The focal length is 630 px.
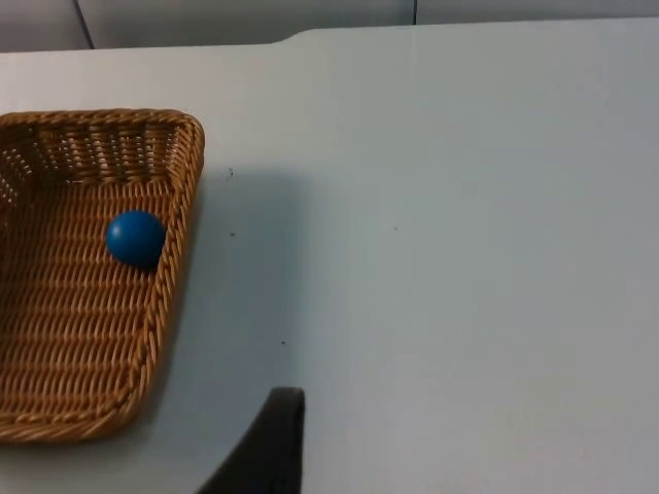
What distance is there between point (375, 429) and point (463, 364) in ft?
0.267

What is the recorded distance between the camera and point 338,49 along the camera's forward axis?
72.5cm

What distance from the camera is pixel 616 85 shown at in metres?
0.667

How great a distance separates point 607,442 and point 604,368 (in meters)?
0.056

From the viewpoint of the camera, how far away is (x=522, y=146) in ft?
1.985

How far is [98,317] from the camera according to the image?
0.477m

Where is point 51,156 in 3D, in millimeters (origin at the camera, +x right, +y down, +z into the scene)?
(-245, -96, 561)

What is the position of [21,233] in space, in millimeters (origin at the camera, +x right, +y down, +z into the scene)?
(-257, -27, 530)

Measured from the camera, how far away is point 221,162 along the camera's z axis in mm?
599

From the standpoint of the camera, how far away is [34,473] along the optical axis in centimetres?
40.1

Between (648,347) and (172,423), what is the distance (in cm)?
33.8

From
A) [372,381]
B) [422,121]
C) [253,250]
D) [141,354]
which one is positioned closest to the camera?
[141,354]

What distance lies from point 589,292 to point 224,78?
43.8 cm

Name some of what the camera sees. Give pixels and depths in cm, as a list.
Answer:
- ball [135, 238]: 47.6 cm
- basket [170, 277]: 43.5 cm

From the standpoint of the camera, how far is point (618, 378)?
1.434ft

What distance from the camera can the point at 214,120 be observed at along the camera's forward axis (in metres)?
0.641

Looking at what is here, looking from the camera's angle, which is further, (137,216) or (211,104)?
(211,104)

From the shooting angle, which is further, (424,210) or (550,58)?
(550,58)
